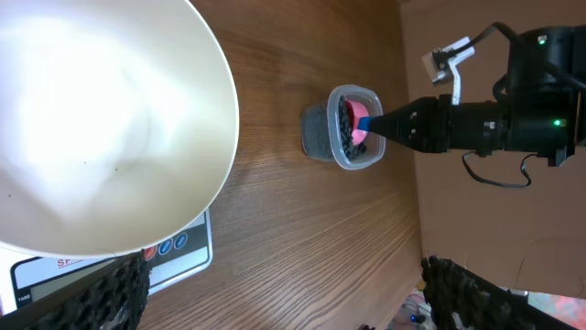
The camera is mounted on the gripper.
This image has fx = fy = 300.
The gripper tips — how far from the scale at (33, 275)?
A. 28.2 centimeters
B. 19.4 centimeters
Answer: B
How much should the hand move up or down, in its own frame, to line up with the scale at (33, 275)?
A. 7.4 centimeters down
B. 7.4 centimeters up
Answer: A
